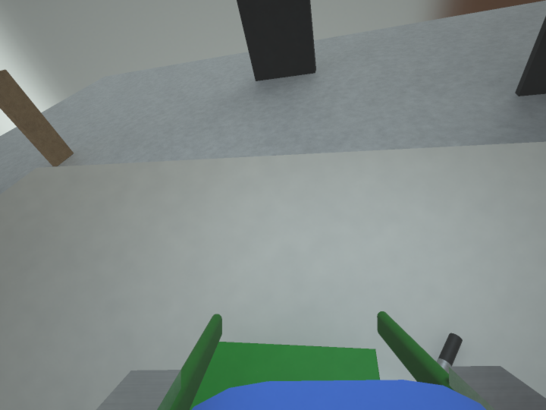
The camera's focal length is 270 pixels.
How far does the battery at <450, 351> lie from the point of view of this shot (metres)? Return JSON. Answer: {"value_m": 0.32}
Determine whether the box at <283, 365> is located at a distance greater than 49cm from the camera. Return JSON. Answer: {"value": false}
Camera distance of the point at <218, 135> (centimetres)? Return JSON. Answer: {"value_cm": 232}
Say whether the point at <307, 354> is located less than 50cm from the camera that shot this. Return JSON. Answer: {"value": true}
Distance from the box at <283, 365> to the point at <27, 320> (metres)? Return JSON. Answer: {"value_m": 0.50}
